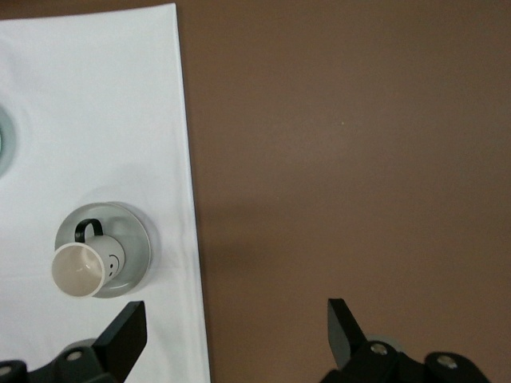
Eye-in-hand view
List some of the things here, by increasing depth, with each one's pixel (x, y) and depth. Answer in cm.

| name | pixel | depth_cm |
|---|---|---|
| white cloth | [95, 102] | 57.7 |
| gray saucer | [117, 222] | 58.6 |
| white mug | [80, 268] | 59.1 |

